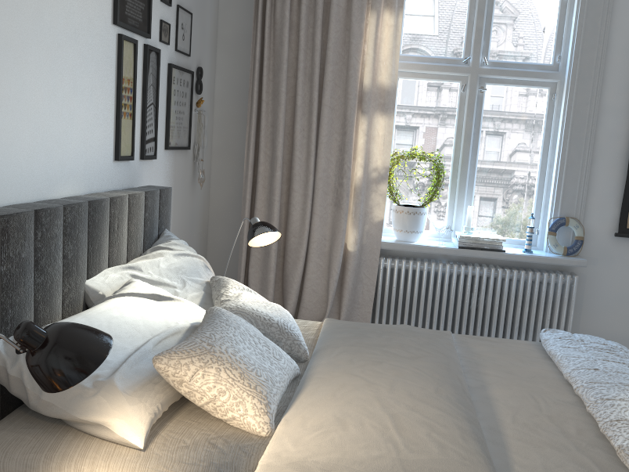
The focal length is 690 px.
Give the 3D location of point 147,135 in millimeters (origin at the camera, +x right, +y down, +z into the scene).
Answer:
(-757, -454, 3187)

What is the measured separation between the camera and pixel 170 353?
1816 mm

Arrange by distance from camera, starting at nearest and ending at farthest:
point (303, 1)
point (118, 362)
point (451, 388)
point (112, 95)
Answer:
point (118, 362) < point (451, 388) < point (112, 95) < point (303, 1)

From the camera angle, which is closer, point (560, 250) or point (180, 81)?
point (180, 81)

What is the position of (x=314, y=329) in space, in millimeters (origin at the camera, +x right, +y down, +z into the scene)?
(2, 389, 2863)

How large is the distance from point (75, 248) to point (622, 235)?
3101 mm

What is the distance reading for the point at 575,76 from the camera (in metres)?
3.95

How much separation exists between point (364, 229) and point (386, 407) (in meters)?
2.20

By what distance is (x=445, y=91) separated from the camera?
165 inches

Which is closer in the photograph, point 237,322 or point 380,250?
point 237,322

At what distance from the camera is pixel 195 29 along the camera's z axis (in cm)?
378

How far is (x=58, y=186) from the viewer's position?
7.98 ft

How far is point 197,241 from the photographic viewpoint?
4.16 meters

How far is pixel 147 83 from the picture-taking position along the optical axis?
312 centimetres

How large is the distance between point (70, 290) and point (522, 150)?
2901mm

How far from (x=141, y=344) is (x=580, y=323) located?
2.99 metres

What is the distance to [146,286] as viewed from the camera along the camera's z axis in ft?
7.87

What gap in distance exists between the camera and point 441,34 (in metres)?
4.15

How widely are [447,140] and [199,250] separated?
1.65 metres

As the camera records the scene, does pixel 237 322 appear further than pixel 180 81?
No

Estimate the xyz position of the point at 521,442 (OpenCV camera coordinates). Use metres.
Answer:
(0.55, 0.55, 1.82)

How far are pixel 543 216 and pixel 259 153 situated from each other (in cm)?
174

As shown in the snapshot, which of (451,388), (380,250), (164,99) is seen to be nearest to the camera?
(451,388)
